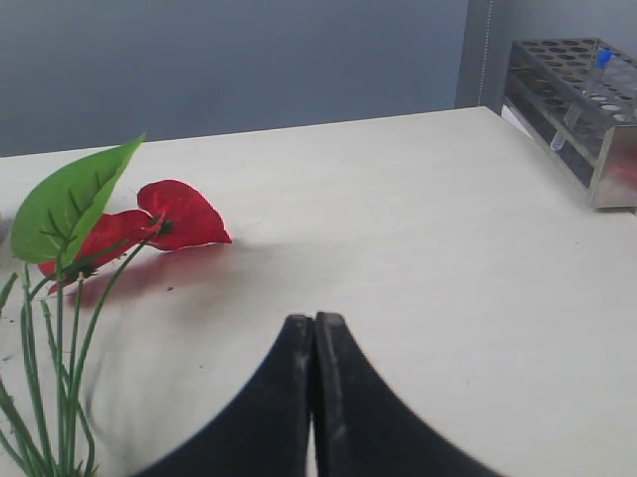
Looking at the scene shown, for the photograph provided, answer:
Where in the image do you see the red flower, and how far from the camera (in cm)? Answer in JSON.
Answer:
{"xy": [179, 214], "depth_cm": 40.2}

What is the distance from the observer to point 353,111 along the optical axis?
41.08 inches

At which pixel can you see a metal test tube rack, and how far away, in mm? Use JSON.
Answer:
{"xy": [605, 147], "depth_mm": 459}

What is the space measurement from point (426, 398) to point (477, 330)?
0.246 ft

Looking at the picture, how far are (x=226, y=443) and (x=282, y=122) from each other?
0.98 meters

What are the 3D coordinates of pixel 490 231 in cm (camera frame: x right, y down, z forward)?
(16.5, 1.2, 46.9)

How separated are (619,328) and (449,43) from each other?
795 mm

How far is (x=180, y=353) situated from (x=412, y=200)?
0.28m

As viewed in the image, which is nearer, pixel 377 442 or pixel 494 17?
pixel 377 442

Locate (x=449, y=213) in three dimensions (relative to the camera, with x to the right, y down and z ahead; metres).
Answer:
(0.134, -0.006, 0.497)

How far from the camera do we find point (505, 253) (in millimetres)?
437

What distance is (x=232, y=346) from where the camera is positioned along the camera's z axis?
0.36m

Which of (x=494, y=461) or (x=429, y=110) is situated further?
(x=429, y=110)

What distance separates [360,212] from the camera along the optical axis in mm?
508

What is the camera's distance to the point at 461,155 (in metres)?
0.60

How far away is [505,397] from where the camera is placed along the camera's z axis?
0.31 m

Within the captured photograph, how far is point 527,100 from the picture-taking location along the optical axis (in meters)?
0.63

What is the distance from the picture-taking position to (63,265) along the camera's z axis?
310mm

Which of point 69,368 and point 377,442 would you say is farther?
point 69,368
